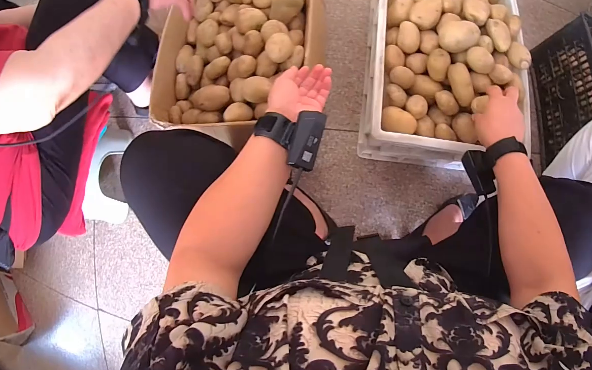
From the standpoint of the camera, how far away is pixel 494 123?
371mm

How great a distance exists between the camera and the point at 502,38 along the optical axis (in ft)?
1.502

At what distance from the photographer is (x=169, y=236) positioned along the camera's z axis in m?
0.425

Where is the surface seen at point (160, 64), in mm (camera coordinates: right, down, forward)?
(-316, -264, 629)

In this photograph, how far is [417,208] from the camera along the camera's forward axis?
74.7 centimetres

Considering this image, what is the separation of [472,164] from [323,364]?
13.90 inches

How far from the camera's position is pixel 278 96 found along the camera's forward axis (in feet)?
1.362

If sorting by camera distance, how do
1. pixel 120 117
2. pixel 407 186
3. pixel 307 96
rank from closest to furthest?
pixel 307 96 < pixel 407 186 < pixel 120 117

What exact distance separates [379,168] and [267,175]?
1.480ft

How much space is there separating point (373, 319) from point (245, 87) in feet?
1.621

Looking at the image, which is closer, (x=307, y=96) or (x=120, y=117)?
(x=307, y=96)

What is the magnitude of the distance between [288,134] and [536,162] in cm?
80.6

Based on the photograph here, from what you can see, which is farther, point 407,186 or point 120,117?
point 120,117

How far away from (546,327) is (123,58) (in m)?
0.830

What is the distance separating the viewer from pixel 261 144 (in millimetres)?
383

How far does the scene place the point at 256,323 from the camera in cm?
23.8

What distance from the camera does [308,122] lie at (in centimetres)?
36.5

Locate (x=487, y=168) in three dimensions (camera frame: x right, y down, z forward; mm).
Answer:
(260, -20, 371)

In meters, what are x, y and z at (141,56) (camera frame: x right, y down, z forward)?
(-0.356, -0.276, 0.600)

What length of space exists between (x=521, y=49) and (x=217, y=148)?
577mm

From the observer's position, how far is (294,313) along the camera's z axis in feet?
0.766

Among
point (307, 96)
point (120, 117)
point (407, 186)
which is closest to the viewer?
point (307, 96)
